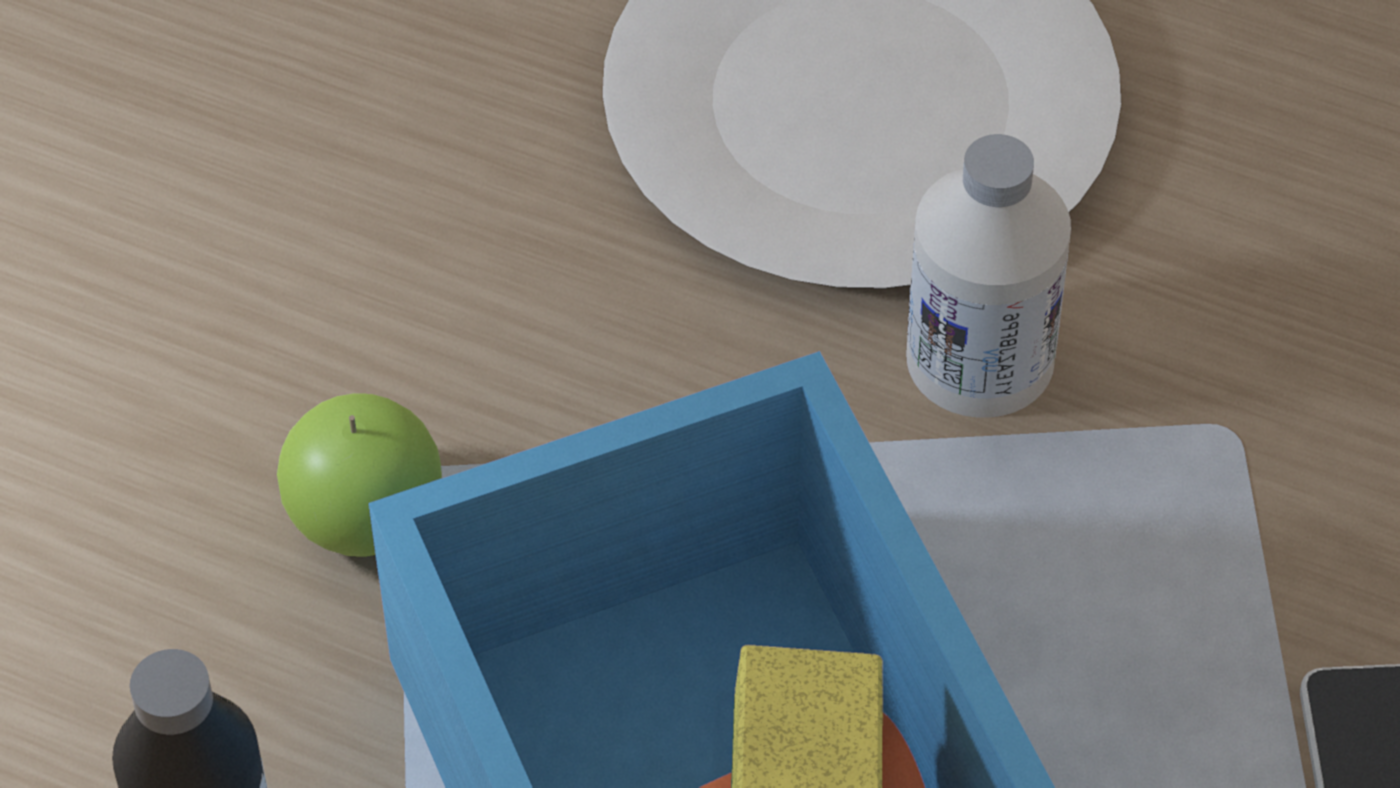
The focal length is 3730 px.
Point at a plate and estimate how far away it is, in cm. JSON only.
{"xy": [847, 117], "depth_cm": 178.9}
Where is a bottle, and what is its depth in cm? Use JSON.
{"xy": [987, 282], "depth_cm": 161.0}
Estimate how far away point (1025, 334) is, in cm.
164.5
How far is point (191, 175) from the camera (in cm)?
177.5
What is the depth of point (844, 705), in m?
1.47
